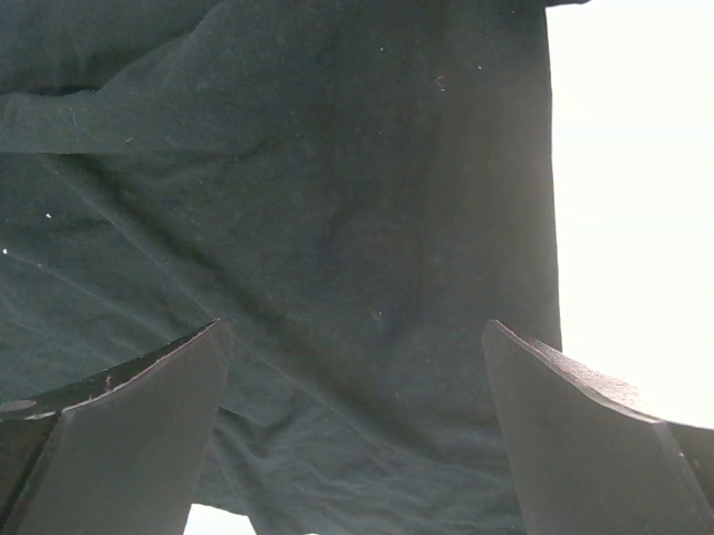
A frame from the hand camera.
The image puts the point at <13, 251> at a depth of 0.274 m.
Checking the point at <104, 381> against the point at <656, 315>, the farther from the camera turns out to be the point at <656, 315>.
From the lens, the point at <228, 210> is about 0.224 m away.
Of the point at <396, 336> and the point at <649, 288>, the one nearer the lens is the point at <649, 288>.
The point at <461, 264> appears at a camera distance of 0.203 m.
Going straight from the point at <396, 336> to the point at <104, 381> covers 0.157 m.
